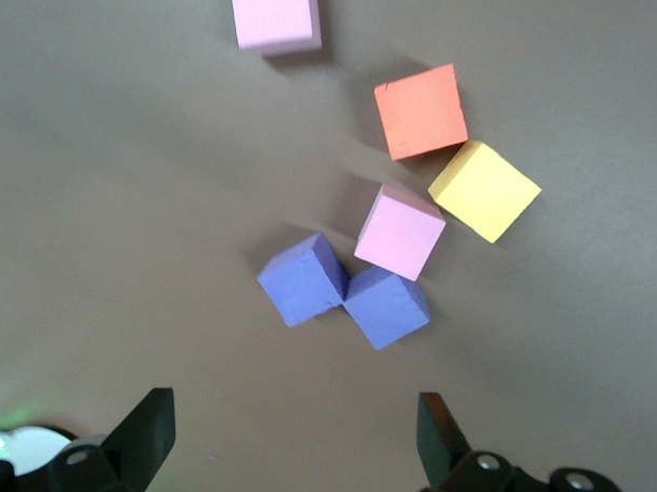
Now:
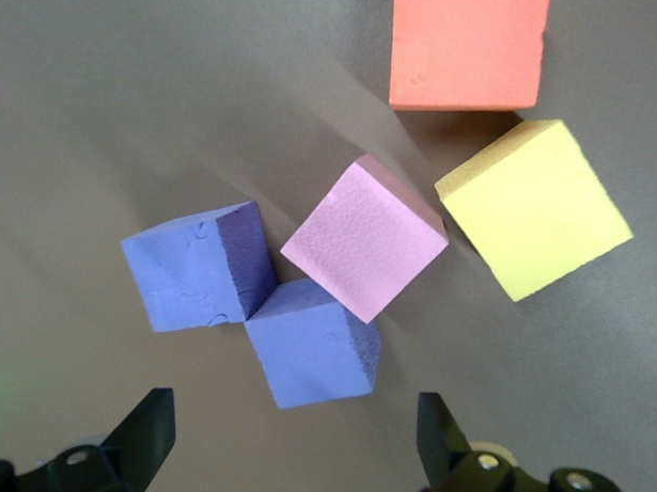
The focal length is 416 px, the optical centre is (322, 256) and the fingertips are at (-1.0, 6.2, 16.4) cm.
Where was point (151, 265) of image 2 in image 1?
[279, 287]
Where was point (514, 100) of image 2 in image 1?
[456, 140]
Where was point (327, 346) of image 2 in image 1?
[395, 302]
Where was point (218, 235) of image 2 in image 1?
[315, 256]
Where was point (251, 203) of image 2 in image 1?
[320, 233]
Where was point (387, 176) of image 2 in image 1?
[399, 194]
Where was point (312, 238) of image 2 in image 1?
[371, 242]
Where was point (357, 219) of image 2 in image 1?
[392, 224]
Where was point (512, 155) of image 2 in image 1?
[465, 166]
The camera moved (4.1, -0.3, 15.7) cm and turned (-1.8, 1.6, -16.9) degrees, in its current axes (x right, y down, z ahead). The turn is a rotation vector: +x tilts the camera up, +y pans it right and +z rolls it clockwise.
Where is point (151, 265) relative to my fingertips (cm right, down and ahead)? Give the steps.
Match in image 1: (279, 287)
Lens distortion: small
Corrected for the turn = (279, 287) rotated by (1.8, -1.6, 16.9) degrees = (262, 259)
Disparity in x = 262 - 151 = 111 px
Pixels from centre = 262 - 322 = -60 px
Depth = (focal length × move right - pixels from centre × move ahead) / disparity = (416 × 4.1 - (-60) × 15.7) / 111 = (1705.6 - (-942)) / 111 = 2647.6 / 111 = 23.9 cm
Right of the camera = (x - centre x) × depth / focal length = (151 - 322) × 23.9 / 416 = -9.8 cm
Down from the camera = (y - centre y) × depth / focal length = (265 - 256) × 23.9 / 416 = 0.5 cm
From the fingertips = (right, down, depth) - fingertips = (-9.8, 0.5, 23.9) - (-1.0, 6.2, 16.4) = (-8.8, -5.7, 7.5) cm
If I closed now, would that point be between the fingertips? no
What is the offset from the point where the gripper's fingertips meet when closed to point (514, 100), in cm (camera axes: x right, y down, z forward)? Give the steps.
Match in image 1: (456, 140)
Lens distortion: small
Corrected for the turn = (456, 140) rotated by (1.8, -1.6, 16.9) degrees = (474, 170)
Disparity in y = 170 - 100 = 70 px
Pixels from centre = 170 - 256 = -86 px
Depth = (focal length × move down - pixels from centre × move ahead) / disparity = (416 × (-0.3) - (-86) × 15.7) / 70 = (-124.8 - (-1350.2)) / 70 = 1225.4 / 70 = 17.5 cm
Right of the camera = (x - centre x) × depth / focal length = (514 - 322) × 17.5 / 416 = 8.1 cm
Down from the camera = (y - centre y) × depth / focal length = (100 - 256) × 17.5 / 416 = -6.6 cm
From the fingertips = (right, down, depth) - fingertips = (8.1, -6.6, 17.5) - (-1.0, 6.2, 16.4) = (9.1, -12.8, 1.1) cm
If I closed now, would that point be between the fingertips? no
